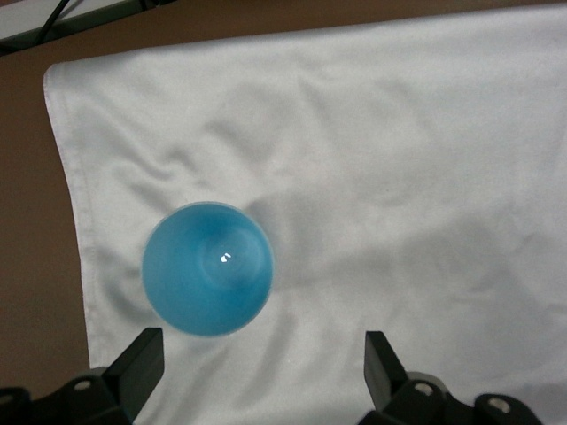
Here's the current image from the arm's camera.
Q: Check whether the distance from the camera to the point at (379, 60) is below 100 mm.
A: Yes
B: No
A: B
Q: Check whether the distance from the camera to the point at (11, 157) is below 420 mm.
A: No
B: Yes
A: B
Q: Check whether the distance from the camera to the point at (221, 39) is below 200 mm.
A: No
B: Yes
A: A
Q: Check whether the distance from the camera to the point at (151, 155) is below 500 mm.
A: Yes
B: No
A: A
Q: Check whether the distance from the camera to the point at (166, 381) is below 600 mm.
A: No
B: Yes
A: B
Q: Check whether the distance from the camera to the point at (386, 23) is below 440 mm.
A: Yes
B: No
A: A
